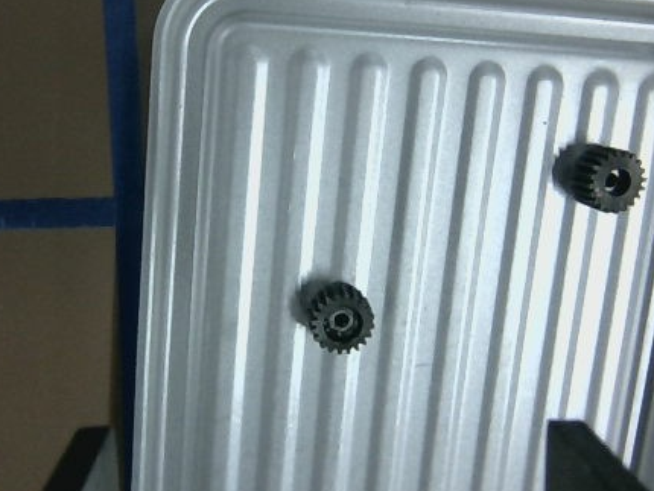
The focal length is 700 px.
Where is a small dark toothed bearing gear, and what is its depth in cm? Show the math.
Location: (339, 310)
Opposite edges: (316, 294), (364, 343)
Span in the image = sqrt((364 - 316)^2 + (343 - 294)^2) = 69 px
True span ≈ 2.2 cm
Depth = focal length * true span / span in the image = 700 * 2.2 / 69 = 22.3 cm
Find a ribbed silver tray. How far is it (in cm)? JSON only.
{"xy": [364, 123], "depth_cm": 23.1}
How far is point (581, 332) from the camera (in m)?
0.252
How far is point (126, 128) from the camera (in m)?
0.225
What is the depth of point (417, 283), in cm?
24.2
